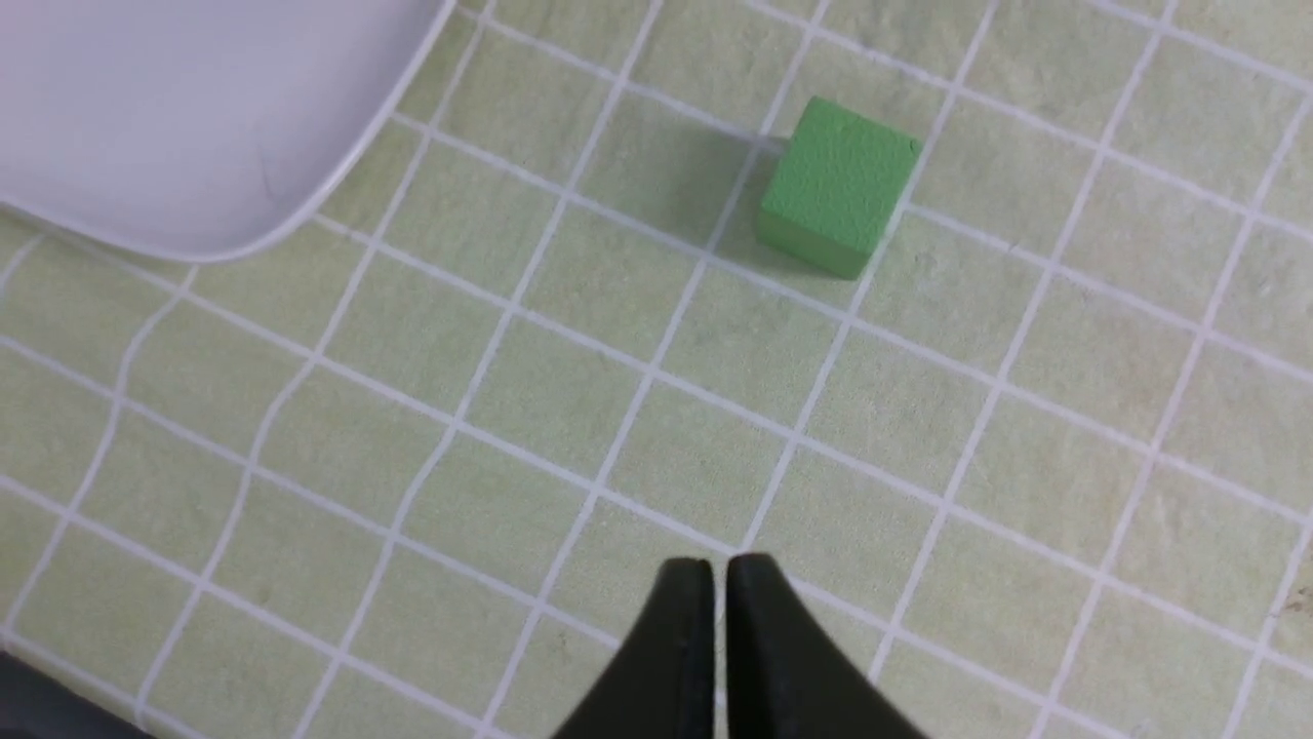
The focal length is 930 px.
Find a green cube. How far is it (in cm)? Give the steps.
Location: (841, 178)
Opposite edges: (804, 261), (867, 119)
Apparent span = sqrt((867 - 804)^2 + (261 - 119)^2) = 155 px
Real span ≈ 4.5 cm
Depth = focal length * real span / apparent span = 930 * 4.5 / 155 = 27.0 cm
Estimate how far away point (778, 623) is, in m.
0.095
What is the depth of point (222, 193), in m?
0.297
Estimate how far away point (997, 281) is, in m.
0.292
